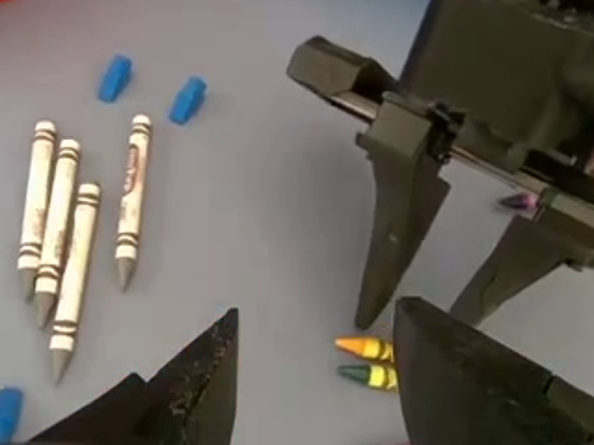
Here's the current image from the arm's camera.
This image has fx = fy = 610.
Query: Camera-wise, the spot at pixel column 527, row 159 or the silver crayons located at column 79, row 228, which is closer?
Result: the spot at pixel column 527, row 159
Query: What's the distance between the spot at pixel column 552, row 296 and the silver crayons located at column 79, row 228?
Result: approximately 218 mm
Query: In this picture, how far from the camera is the spot at pixel column 423, row 350?
Result: approximately 91 mm
Query: Between the spot at pixel column 423, row 168 and the spot at pixel column 459, row 215, which is further from where the shot was taken?
Result: the spot at pixel column 459, row 215
Query: How far is the spot at pixel column 367, row 386 from me, looking through this camera?
Result: approximately 252 mm
Query: Estimate how far from the lens the spot at pixel column 552, row 296 is.
Result: approximately 291 mm
Query: How far off is the spot at pixel column 518, row 241 from whoever took this picture?
Result: approximately 213 mm
